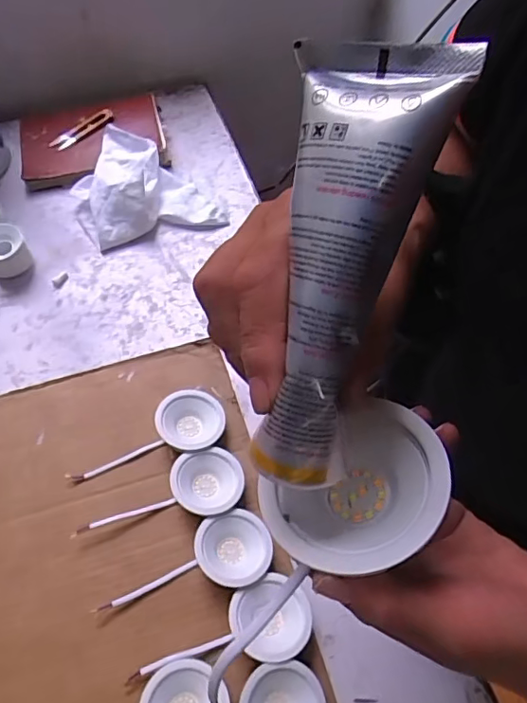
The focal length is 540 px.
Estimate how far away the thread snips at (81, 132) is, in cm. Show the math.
Edge pixels: (51, 148), (111, 111)
Physical span ≈ 10.8 cm
Span in the image = √((111 - 51)² + (148 - 111)²) = 70 px
Distance from the camera = focal length · physical span / span in the image = 540 · 10.8 / 70 = 83.3 cm
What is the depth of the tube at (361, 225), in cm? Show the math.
Edge pixels: (370, 42), (325, 482)
Physical span ≈ 13.7 cm
Span in the image = √((370 - 325)² + (482 - 42)²) = 442 px
Distance from the camera = focal length · physical span / span in the image = 540 · 13.7 / 442 = 16.7 cm
